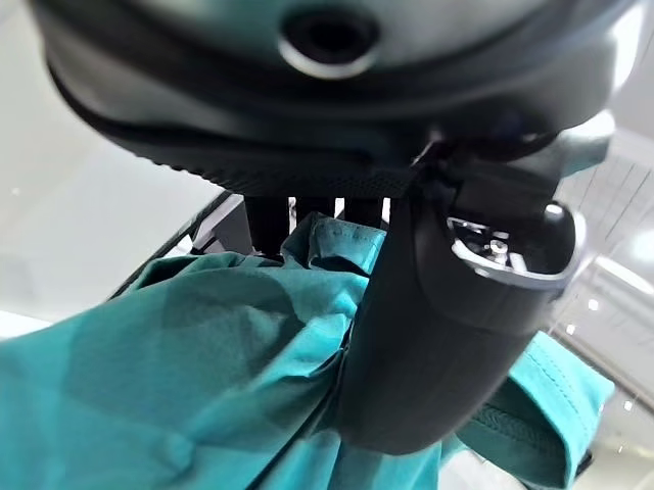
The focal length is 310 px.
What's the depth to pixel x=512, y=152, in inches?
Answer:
Its depth is about 2.3 in.
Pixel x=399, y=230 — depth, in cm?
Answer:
That's 6.8 cm.
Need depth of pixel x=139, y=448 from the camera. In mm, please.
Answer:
The depth is 85 mm.
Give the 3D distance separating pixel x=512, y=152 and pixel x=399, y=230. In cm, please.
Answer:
Around 2.5 cm, point to point.
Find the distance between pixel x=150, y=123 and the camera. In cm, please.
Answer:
Somewhere near 5.7 cm.
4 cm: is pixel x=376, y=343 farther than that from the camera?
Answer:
yes
